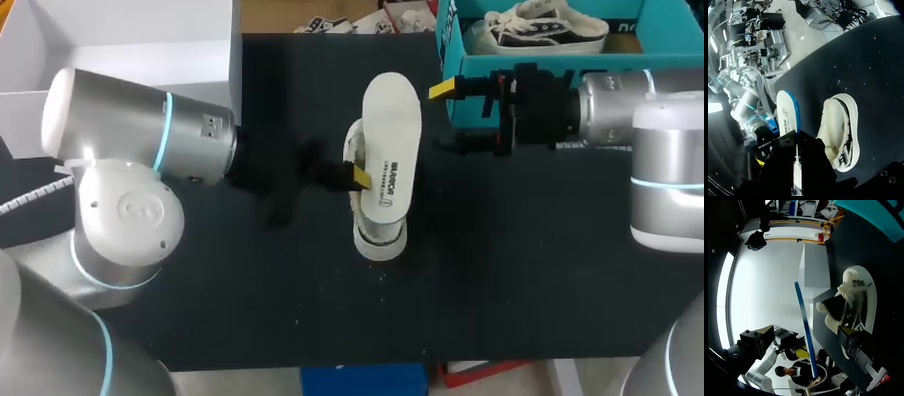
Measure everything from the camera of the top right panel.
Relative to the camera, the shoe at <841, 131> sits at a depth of 8.7 in.
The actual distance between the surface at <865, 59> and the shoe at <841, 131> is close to 7.6 in.
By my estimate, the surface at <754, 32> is 51.5 in from the camera.
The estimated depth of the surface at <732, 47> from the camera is 39.3 in.
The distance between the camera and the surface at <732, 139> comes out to 118.6 in.
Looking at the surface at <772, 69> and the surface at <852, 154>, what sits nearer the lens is the surface at <852, 154>.
